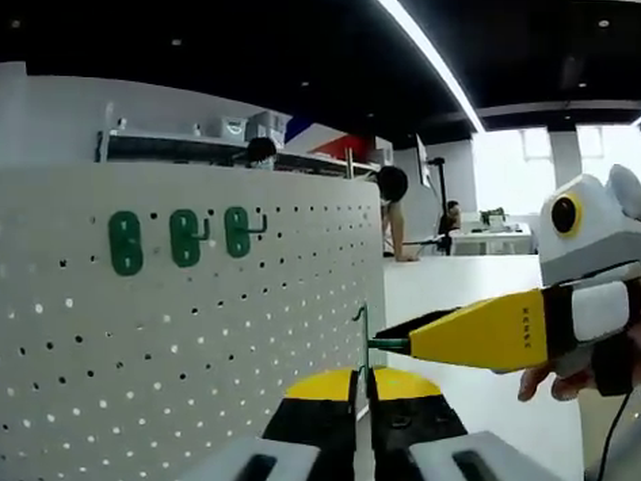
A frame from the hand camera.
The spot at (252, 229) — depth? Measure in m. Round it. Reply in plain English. The distance from the camera to the spot at (252, 229) comes out to 0.3 m.
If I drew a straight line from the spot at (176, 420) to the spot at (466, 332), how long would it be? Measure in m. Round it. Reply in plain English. The segment joining the spot at (176, 420) and the spot at (466, 332) has a length of 0.2 m.
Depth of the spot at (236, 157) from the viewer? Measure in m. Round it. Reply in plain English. Seen from the camera, the spot at (236, 157) lies at a depth of 3.0 m.
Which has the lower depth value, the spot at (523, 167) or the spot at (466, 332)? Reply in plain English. Depth-wise, of the spot at (523, 167) and the spot at (466, 332), the nearer is the spot at (466, 332).
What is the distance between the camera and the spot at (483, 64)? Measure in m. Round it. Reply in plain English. The depth at the spot at (483, 64) is 2.8 m.
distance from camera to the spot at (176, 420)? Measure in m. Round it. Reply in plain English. The depth of the spot at (176, 420) is 0.2 m.
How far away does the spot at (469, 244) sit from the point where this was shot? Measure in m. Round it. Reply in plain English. The spot at (469, 244) is at a depth of 3.4 m.
